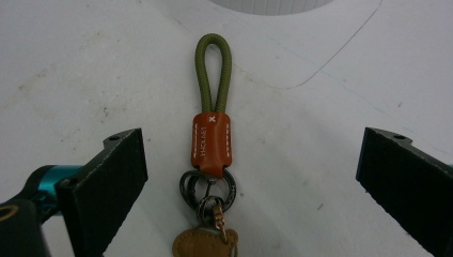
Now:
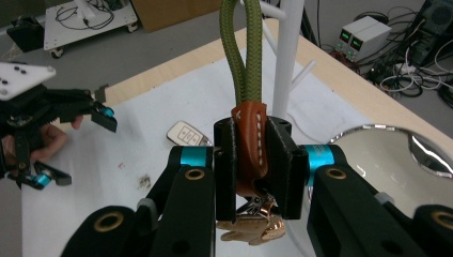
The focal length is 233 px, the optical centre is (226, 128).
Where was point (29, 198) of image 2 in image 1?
out of view
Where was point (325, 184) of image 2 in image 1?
on the gripper
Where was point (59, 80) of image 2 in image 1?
out of view
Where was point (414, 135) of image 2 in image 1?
out of view
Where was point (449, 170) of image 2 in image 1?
out of view
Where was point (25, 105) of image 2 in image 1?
out of view
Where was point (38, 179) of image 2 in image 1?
out of view
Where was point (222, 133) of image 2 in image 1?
on the gripper
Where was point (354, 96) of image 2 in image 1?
out of view
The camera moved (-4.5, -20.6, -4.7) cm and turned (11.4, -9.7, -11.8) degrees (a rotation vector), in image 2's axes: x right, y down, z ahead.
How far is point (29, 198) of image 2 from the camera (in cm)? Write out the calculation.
Same point in image 1: out of view, so can't triangulate
Estimated depth ≈ 33.6 cm
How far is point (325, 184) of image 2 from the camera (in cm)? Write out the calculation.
Same point in image 1: it moves with the camera, so can't triangulate
Estimated depth ≈ 6.5 cm
